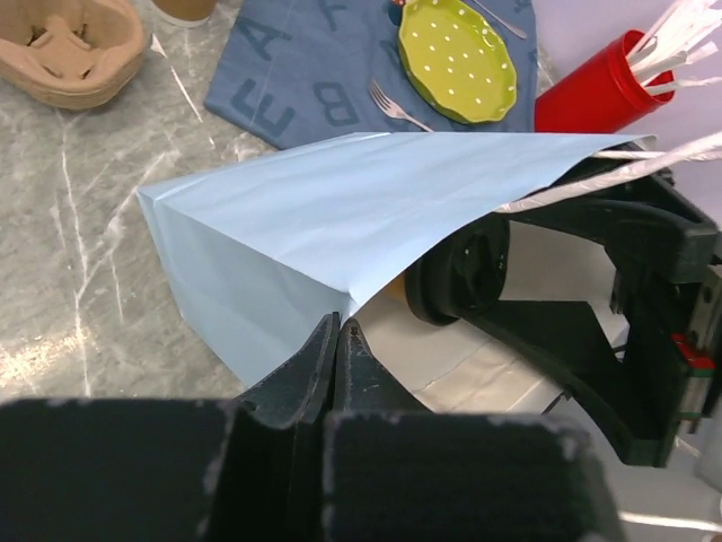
1. What's the range from the camera to the spot at pixel column 95, row 64? Round it. Spell it out.
Fifteen inches.
2. Nearer to camera: the spot at pixel column 282, row 129, or the spot at pixel column 502, row 71?
The spot at pixel column 282, row 129.
3. Which has the larger distance to the camera, the spot at pixel column 161, row 344 or the spot at pixel column 556, row 321?
The spot at pixel column 161, row 344.
4. How far into the scene is the spot at pixel column 33, row 245, counting from the camera? Round it. Spell it out.
Thirteen inches.
5. Depth estimate for the spot at pixel column 714, row 339, please. Round it. Spell it out.
Six inches.
6. What's the distance between the spot at pixel column 95, row 64 and the spot at pixel column 33, row 245? Round it. Spell it out.
Six inches.
